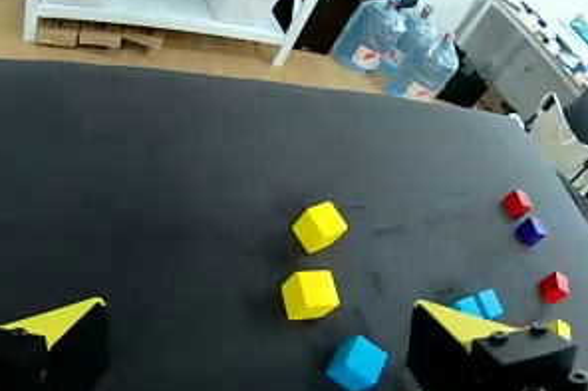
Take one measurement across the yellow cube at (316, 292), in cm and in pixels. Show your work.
Physical size ≈ 3.9 cm
Endpoints: (285, 300), (335, 288)
Size in the image = √((335 − 285)² + (300 − 288)²) = 51 px
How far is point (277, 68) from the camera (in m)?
1.874
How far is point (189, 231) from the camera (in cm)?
32.3
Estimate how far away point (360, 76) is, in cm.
212.6
